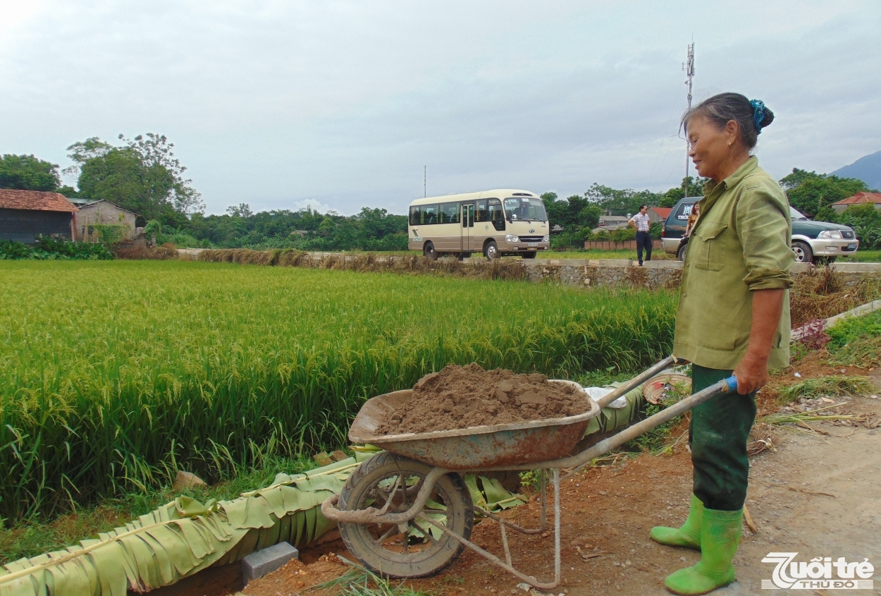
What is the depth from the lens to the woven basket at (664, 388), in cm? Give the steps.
Opposite edges: (642, 388), (691, 388)
True span across the line of sight: about 36.7 cm
Span in the image = 691 - 642 = 49 px
Focal length: about 560 px
Distance from the camera = focal length * true span / span in the image = 560 * 36.7 / 49 = 419.4 cm
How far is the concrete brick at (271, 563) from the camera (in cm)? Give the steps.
Opposite edges: (242, 579), (297, 550)
True span across the line of sight: about 25.6 cm
Span in the image = sqrt((297 - 242)^2 + (579 - 550)^2) = 62 px
Distance from the camera = focal length * true span / span in the image = 560 * 25.6 / 62 = 231.2 cm
